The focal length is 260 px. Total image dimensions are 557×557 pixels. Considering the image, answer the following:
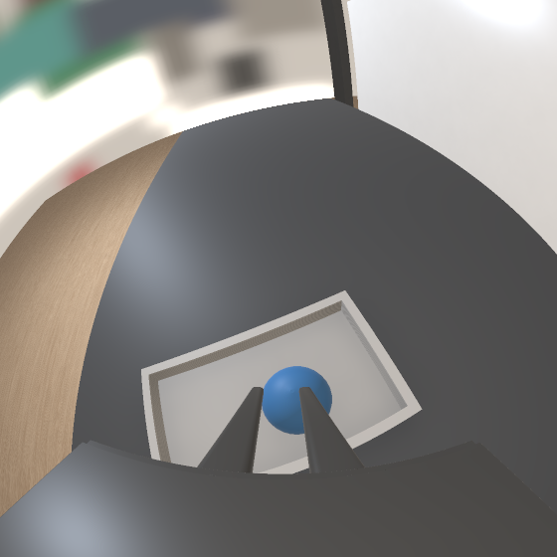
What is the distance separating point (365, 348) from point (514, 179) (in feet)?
1.557

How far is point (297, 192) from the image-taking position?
0.341 m

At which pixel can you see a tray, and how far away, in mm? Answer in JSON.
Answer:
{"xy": [249, 358], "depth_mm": 190}

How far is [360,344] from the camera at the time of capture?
181 millimetres

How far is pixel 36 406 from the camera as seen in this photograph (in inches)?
30.86

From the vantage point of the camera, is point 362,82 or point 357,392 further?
point 362,82

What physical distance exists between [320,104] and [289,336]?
0.846 metres

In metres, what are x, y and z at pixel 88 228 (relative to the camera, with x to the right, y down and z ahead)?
(-1.779, -0.469, 1.898)

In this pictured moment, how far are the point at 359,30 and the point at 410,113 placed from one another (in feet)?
1.337

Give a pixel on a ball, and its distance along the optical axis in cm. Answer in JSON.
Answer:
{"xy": [287, 400], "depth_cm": 12.4}

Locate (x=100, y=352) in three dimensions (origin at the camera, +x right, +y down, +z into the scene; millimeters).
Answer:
(-187, 78, 217)

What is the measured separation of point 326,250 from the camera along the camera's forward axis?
0.841 feet

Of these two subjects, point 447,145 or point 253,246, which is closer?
point 253,246

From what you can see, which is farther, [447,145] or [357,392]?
[447,145]

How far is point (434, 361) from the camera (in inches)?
6.33

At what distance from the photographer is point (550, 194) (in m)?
0.238

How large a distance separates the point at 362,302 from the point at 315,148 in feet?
1.174

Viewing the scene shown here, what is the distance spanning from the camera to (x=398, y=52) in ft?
1.531

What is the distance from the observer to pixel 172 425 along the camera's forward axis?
0.160 m
